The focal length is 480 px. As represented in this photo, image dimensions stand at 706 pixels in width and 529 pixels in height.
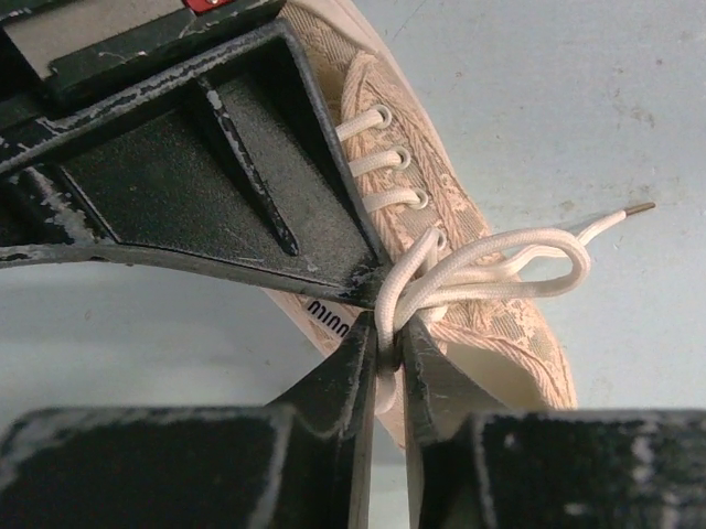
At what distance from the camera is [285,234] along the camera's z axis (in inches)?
4.93

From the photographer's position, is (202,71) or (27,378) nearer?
(202,71)

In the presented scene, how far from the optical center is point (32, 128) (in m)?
0.092

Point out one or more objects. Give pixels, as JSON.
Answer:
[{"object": "lace", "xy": [501, 259]}]

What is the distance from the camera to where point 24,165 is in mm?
95

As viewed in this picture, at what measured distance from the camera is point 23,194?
0.096 meters

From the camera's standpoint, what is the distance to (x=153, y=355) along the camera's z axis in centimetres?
22.7

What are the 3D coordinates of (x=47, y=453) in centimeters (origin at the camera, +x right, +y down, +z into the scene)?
(-2.1, 1.3, 3.5)

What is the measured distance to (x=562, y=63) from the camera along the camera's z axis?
214 mm

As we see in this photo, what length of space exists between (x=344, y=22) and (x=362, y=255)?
0.089 m

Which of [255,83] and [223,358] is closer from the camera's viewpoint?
[255,83]

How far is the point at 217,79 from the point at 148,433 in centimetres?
9.6

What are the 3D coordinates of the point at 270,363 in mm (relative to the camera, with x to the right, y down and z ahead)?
(-38, 47, 229)

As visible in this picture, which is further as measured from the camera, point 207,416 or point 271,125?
point 271,125

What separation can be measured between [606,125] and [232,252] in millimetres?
192

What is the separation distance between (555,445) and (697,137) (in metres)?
0.257

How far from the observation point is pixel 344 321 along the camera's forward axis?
164 mm

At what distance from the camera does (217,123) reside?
11.0cm
